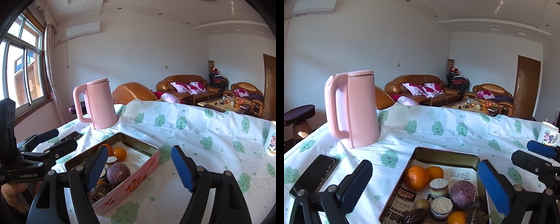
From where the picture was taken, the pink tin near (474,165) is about 265 mm away.
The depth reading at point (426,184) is 206 mm.
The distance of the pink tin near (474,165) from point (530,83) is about 4652 mm.
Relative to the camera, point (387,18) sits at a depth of 2264 mm.
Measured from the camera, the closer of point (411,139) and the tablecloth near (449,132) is point (411,139).
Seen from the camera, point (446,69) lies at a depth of 4684 mm.
